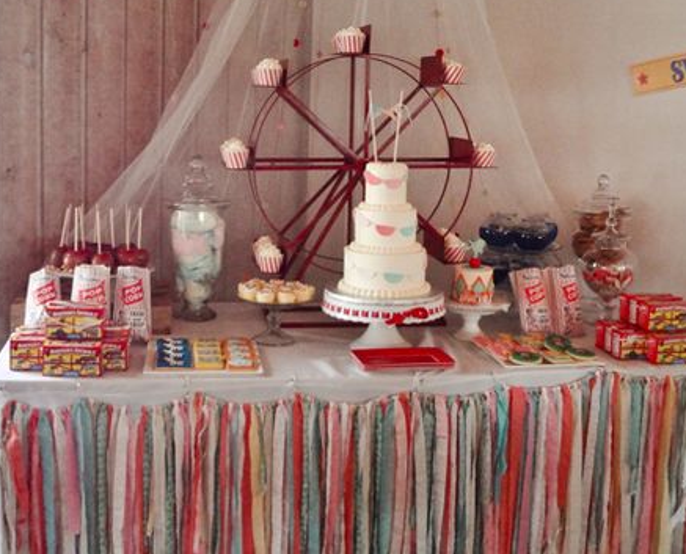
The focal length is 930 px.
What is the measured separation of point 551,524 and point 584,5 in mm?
1463

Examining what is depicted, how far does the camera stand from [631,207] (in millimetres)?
2706

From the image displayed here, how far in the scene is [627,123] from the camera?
8.75ft

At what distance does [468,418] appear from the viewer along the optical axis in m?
2.06

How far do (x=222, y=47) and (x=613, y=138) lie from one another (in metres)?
1.17

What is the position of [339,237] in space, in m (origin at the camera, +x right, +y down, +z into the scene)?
(-0.01, -0.11, 2.69)

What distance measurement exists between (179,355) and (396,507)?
58cm

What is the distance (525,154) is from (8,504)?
149 cm

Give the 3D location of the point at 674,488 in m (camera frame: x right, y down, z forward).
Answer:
(0.77, 0.49, 2.17)

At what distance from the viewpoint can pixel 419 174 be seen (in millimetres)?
2799

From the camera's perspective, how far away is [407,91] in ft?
8.56

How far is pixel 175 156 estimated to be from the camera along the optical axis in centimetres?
251

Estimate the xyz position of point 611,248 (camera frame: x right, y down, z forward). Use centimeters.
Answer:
(70, -7, 243)

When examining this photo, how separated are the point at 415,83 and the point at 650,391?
1.06 m

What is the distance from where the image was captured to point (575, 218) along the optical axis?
2.67 meters

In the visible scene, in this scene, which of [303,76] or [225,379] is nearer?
[225,379]

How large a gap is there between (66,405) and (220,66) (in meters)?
0.90

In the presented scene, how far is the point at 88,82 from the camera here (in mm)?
2490

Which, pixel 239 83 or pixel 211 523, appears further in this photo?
pixel 239 83

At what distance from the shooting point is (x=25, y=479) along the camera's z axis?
1.90 meters
